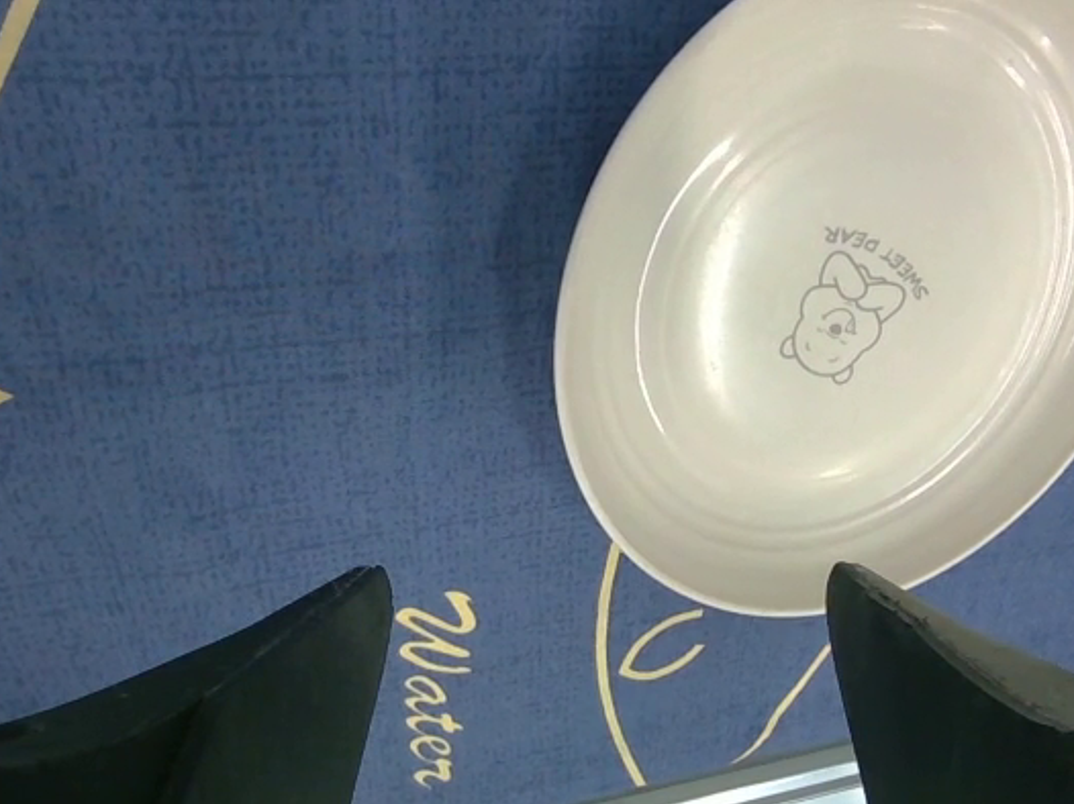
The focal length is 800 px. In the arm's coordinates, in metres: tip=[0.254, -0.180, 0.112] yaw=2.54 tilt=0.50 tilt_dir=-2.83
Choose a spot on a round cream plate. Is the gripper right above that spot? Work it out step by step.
Round cream plate: at (868, 262)
Where the gripper would land: (504, 404)
Gap right in the image ≈ 0.113 m
Gap up in the image ≈ 0.034 m
Image right, in the arm's axes = (cos(yaw), sin(yaw)) = (cos(2.54), sin(2.54)) = (-0.824, 0.566)
Image up, in the arm's axes = (-sin(yaw), cos(yaw)) = (-0.566, -0.824)
Move = gap right × image right + gap up × image up = 0.113 × (-0.824, 0.566) + 0.034 × (-0.566, -0.824) = (-0.112, 0.036) m
Goal = tip + move = (0.254, -0.180) + (-0.112, 0.036) = (0.142, -0.144) m
Length of the move = √((-0.112)² + 0.036²) = 0.118 m
Lined up (within 0.02 m)? 0.118 ≥ 0.02, so no
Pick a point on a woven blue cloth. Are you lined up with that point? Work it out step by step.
Woven blue cloth: at (256, 227)
Where the gripper would land: (504, 404)
Gap right in the image ≈ -0.056 m
Gap up in the image ≈ 0.054 m
Image right, in the arm's axes = (cos(yaw), sin(yaw)) = (cos(2.54), sin(2.54)) = (-0.824, 0.566)
Image up, in the arm's axes = (-sin(yaw), cos(yaw)) = (-0.566, -0.824)
Move = gap right × image right + gap up × image up = -0.056 × (-0.824, 0.566) + 0.054 × (-0.566, -0.824) = (0.016, -0.076) m
Goal = tip + move = (0.254, -0.180) + (0.016, -0.076) = (0.270, -0.256) m
Length of the move = √(0.016² + (-0.076)²) = 0.078 m
Lined up (within 0.02 m)? 0.078 ≥ 0.02, so no
